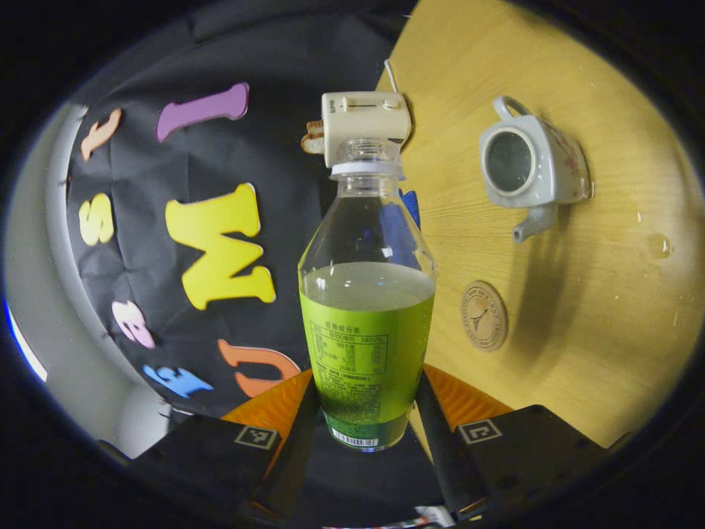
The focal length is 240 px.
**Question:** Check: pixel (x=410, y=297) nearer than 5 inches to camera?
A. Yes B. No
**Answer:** A

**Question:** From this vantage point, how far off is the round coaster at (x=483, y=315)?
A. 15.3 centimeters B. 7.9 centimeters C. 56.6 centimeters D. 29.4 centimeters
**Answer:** D

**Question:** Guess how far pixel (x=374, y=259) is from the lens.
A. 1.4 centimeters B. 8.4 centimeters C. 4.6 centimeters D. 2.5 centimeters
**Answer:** B

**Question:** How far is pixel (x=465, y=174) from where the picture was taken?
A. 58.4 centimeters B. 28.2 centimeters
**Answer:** B

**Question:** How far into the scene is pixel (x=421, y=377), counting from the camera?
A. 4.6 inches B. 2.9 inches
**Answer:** A

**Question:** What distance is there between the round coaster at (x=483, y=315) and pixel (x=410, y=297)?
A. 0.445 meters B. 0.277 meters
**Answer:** B

